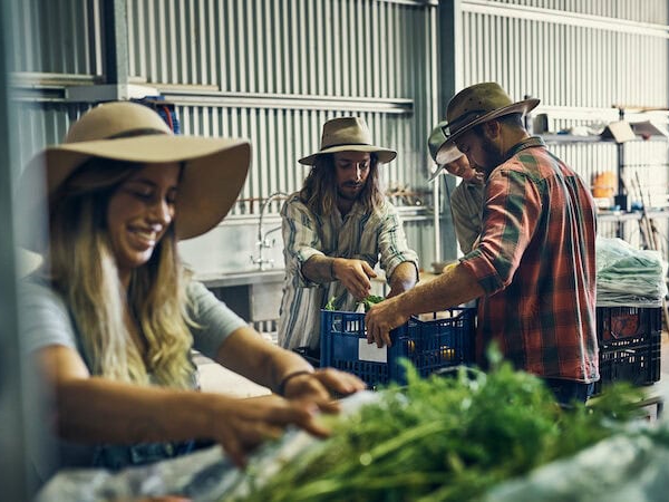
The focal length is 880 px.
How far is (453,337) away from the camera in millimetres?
3152

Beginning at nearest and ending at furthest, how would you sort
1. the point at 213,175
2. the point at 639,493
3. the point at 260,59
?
1. the point at 639,493
2. the point at 213,175
3. the point at 260,59

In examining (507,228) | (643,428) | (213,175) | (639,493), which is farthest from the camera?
(507,228)

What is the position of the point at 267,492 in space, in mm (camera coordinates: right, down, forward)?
(-96, 345, 1255)

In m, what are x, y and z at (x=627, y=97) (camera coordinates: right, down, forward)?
(3.26, -1.71, 9.73)

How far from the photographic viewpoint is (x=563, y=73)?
29.7 feet

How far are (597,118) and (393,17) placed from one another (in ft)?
9.54

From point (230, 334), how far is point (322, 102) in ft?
17.3

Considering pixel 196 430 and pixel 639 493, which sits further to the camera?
pixel 196 430

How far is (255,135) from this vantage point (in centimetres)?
682

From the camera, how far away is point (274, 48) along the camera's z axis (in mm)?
6888

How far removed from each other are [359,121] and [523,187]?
1309mm

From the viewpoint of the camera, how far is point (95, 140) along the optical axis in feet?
6.11

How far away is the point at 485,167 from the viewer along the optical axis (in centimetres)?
331

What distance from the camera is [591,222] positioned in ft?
10.3

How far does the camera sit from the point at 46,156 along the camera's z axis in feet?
5.66

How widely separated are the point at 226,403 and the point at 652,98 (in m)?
9.58

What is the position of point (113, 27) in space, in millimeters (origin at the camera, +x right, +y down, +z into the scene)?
(-1487, -1502, 5914)

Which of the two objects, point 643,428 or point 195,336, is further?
point 195,336

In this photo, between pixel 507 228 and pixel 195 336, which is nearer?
pixel 195 336

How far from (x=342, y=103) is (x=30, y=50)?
2.59 metres

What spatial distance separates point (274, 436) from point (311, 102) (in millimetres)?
5878

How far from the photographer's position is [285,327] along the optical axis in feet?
12.8
